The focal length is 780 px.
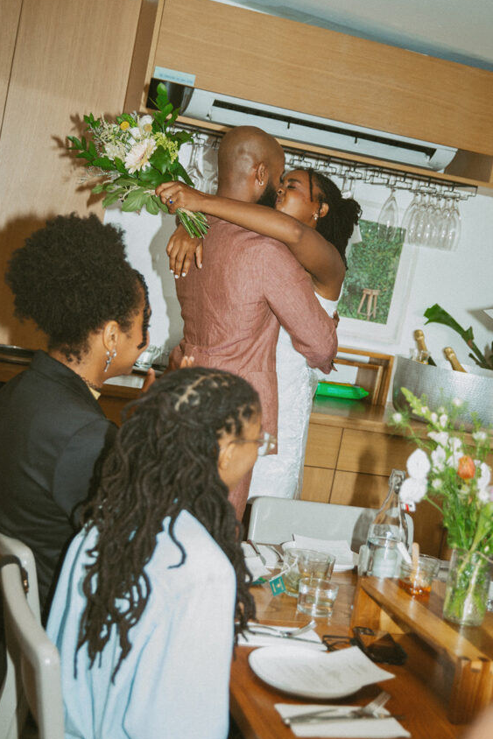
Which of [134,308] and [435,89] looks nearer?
[134,308]

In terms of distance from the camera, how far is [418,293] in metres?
3.79

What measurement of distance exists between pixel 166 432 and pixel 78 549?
240mm

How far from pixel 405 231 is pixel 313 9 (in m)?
1.07

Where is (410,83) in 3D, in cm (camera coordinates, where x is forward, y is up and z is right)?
(315, 117, 67)

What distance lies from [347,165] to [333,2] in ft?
2.09

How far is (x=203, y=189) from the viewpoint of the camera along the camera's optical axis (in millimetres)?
3132

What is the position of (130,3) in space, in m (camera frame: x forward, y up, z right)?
(3.05, 1.46, -0.46)

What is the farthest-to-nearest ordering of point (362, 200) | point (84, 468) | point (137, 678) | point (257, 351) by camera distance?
1. point (362, 200)
2. point (257, 351)
3. point (84, 468)
4. point (137, 678)

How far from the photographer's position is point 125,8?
3.04 meters

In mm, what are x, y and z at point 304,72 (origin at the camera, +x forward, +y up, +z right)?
(3049, 1178, 229)

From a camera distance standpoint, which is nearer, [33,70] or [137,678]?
[137,678]

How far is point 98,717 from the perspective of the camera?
3.90ft

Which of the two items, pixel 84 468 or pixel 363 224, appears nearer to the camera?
pixel 84 468

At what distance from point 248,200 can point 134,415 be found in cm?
98

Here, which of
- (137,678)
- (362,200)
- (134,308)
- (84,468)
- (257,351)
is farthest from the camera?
(362,200)

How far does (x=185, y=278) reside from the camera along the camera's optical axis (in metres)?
2.09

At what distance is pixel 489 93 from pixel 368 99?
0.54 meters

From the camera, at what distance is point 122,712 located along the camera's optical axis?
115 cm

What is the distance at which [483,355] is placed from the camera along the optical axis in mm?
3796

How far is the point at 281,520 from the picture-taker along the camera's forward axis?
6.83ft

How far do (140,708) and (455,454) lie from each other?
2.17ft

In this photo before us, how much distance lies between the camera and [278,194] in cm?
224
